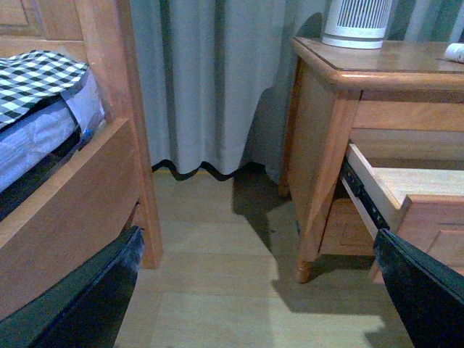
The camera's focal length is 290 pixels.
- Is the target, the checked cloth near [36, 75], left or right of where the fingers are? Answer in JSON.
- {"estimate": "left"}
- What is the forward (approach-axis) distance from the jaw tips to the checked cloth near [36, 75]? Measure in metres. Answer in JSON.
- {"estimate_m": 0.310}
